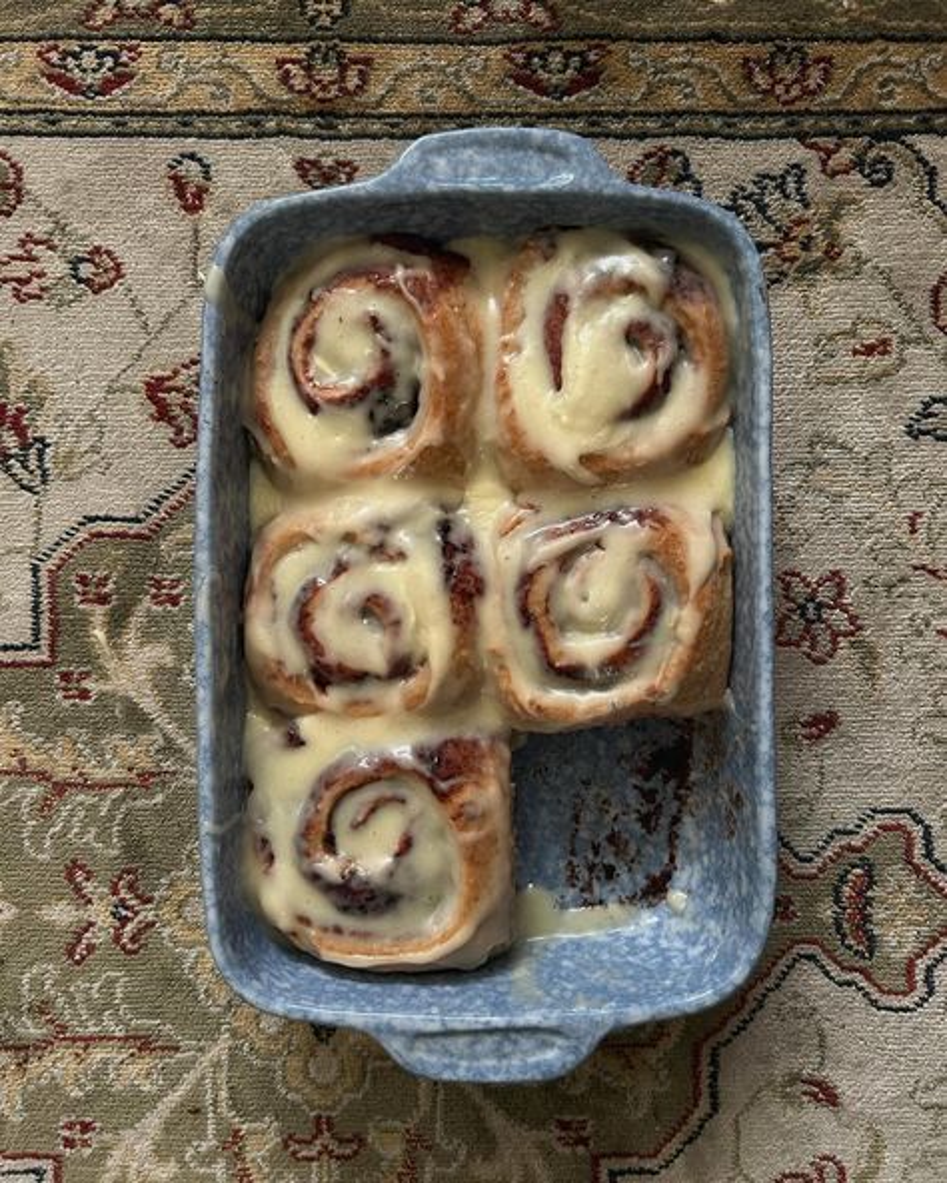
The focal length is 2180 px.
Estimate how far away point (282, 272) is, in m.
0.756
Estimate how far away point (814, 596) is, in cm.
83.7
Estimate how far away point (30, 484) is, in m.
0.837
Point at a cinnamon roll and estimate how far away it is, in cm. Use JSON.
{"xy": [390, 856], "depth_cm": 75.0}
